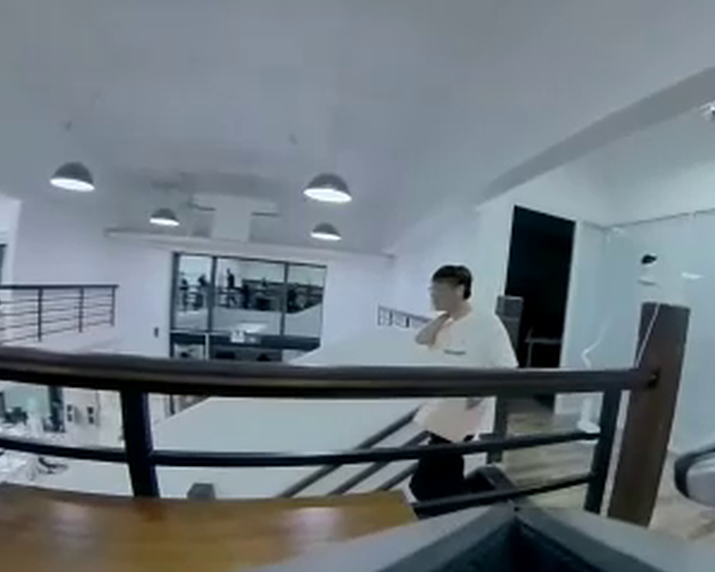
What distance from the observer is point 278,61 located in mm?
3811

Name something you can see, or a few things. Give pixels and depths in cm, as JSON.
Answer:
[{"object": "dark metal railing", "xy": [257, 376], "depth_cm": 86.5}]

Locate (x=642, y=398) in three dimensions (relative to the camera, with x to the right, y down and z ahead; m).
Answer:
(1.064, 0.429, 1.039)

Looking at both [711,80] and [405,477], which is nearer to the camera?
[711,80]

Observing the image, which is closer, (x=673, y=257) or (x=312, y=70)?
(x=673, y=257)

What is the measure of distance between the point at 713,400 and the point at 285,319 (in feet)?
24.368

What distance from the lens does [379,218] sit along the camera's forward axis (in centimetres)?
684.0

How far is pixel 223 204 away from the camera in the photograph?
22.279ft

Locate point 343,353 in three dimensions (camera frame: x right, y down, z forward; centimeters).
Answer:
(-10.3, 43.2, 241.1)

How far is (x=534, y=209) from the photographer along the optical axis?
3.684 m

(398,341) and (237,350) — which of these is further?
(237,350)

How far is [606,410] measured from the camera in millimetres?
995

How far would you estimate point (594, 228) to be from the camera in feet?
12.199

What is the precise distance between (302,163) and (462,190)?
3.586m

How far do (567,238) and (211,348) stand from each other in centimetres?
706.0

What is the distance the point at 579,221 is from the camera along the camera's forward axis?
3703 mm

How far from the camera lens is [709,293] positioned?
220.4cm

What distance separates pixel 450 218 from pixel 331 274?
418.0cm
